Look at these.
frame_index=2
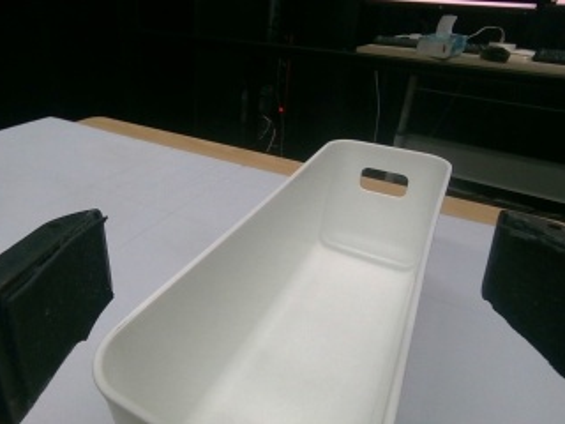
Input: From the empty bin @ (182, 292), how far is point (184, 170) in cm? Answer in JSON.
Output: {"answer_cm": 34.4}
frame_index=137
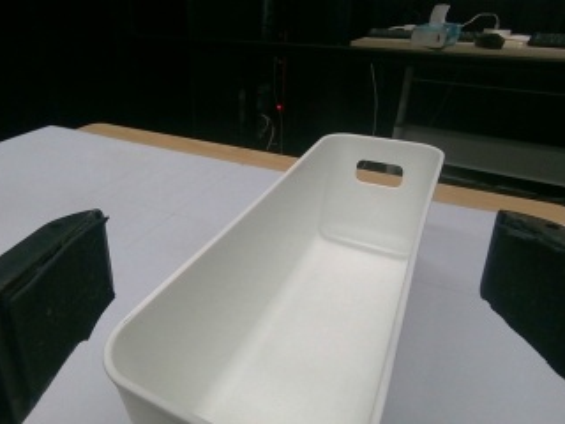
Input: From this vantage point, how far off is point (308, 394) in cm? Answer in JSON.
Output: {"answer_cm": 22.6}
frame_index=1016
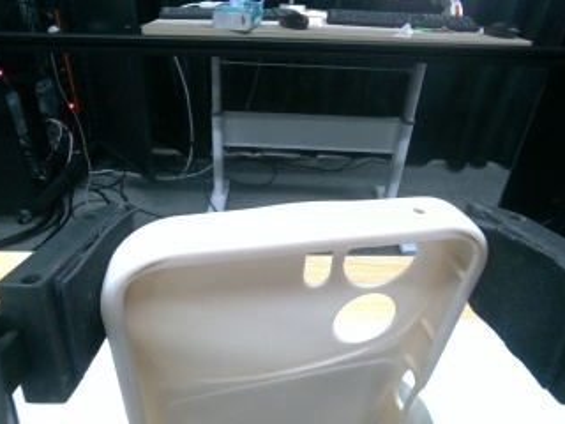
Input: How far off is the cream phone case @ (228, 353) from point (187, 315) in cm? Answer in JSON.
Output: {"answer_cm": 1.6}
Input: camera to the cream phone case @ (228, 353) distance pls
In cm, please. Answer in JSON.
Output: {"answer_cm": 8.9}
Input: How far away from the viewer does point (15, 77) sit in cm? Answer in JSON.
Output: {"answer_cm": 145.3}
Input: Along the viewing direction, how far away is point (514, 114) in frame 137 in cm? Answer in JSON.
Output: {"answer_cm": 158.0}
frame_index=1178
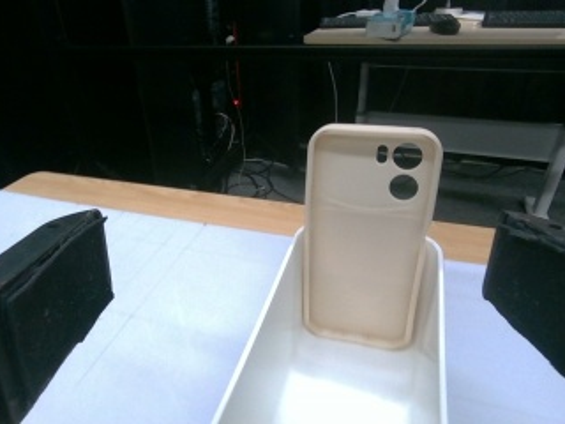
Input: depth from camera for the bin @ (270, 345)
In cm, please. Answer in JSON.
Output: {"answer_cm": 23.3}
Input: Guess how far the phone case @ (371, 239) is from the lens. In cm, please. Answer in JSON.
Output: {"answer_cm": 27.5}
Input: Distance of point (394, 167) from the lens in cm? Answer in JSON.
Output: {"answer_cm": 24.9}
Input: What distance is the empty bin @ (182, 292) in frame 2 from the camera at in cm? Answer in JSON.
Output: {"answer_cm": 17.0}
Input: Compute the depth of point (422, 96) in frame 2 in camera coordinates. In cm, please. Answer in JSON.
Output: {"answer_cm": 169.0}
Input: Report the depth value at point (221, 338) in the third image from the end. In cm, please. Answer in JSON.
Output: {"answer_cm": 22.2}
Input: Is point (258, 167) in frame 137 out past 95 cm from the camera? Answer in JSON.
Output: {"answer": false}
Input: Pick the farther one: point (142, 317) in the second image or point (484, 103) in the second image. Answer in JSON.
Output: {"answer": "point (484, 103) in the second image"}
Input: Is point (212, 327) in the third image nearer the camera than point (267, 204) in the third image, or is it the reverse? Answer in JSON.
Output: {"answer": "point (212, 327) in the third image"}
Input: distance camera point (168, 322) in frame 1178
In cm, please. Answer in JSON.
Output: {"answer_cm": 33.5}
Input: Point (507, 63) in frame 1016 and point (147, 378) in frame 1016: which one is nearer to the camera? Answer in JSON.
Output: {"answer": "point (147, 378) in frame 1016"}
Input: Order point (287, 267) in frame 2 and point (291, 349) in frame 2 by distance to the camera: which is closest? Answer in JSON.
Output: {"answer": "point (291, 349) in frame 2"}
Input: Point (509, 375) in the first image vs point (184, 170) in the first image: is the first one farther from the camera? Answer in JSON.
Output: {"answer": false}
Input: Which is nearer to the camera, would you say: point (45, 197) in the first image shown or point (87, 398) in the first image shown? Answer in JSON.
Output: {"answer": "point (87, 398) in the first image shown"}
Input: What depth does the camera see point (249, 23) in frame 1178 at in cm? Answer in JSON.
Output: {"answer_cm": 184.0}
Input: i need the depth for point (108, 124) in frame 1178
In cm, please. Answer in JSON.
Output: {"answer_cm": 152.1}
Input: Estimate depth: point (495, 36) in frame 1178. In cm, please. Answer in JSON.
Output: {"answer_cm": 106.3}
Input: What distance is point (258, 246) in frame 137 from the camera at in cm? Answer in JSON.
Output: {"answer_cm": 24.6}
